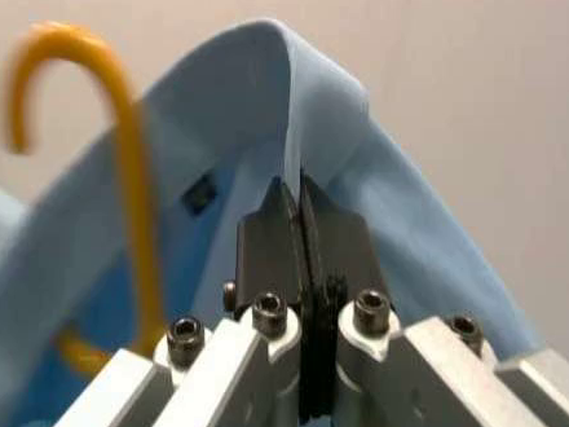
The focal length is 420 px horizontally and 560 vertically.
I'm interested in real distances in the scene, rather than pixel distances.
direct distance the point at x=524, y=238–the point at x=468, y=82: 0.187 m
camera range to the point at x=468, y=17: 0.650 m
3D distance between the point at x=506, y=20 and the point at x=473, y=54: 0.054 m
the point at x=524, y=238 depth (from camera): 0.577 m
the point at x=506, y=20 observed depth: 0.627 m
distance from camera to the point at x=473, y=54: 0.640 m
